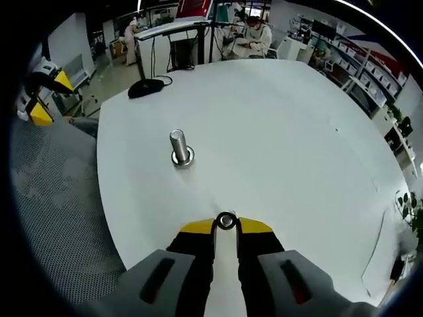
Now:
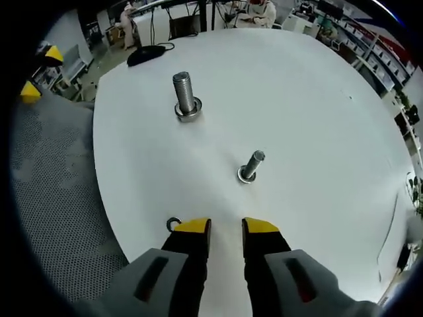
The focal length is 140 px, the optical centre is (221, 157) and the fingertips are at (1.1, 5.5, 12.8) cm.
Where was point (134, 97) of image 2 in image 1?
[135, 135]
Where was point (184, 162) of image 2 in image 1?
[180, 203]
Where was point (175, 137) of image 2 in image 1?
[172, 181]
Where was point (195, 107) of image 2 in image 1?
[189, 156]
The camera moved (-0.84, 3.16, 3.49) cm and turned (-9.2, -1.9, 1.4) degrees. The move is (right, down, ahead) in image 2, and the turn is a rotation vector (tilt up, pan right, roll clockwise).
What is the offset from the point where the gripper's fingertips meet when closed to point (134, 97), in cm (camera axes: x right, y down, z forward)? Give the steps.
Same point in image 1: (135, 135)
Lens distortion: too large to triangulate
Depth ≈ 20.5 cm
Right of the camera ≈ -16.0 cm
Down from the camera ≈ -11.1 cm
Offset = (right, down, depth) − fingertips = (-16.0, -11.1, 20.5) − (1.1, 5.5, 12.8) = (-17.1, -16.6, 7.7) cm
Between the fingers? no
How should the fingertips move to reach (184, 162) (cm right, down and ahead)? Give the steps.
Same point in image 1: (180, 203)
Lens distortion: too large to triangulate
Depth ≈ 15.9 cm
Right of the camera = (x − centre x) × depth ÷ focal length = (184 − 221) × 15.9 ÷ 140 = -4.2 cm
Down from the camera = (y − centre y) × depth ÷ focal length = (162 − 157) × 15.9 ÷ 140 = 0.6 cm
Offset = (right, down, depth) − fingertips = (-4.2, 0.6, 15.9) − (1.1, 5.5, 12.8) = (-5.3, -4.9, 3.1) cm
Between the fingers? no
